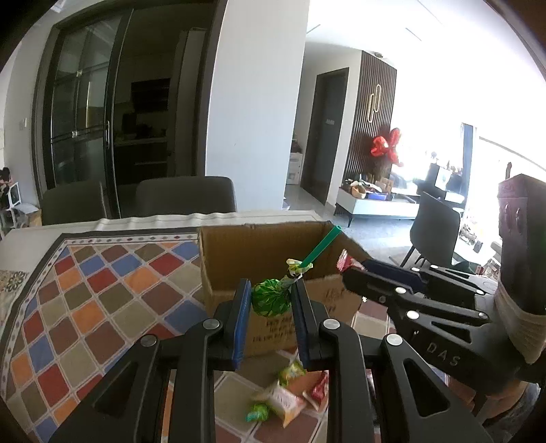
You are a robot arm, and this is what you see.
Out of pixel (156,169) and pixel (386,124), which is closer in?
pixel (386,124)
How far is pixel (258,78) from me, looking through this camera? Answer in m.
1.11
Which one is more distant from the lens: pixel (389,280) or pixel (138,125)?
pixel (138,125)
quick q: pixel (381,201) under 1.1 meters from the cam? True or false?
False
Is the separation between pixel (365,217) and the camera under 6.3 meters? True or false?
True
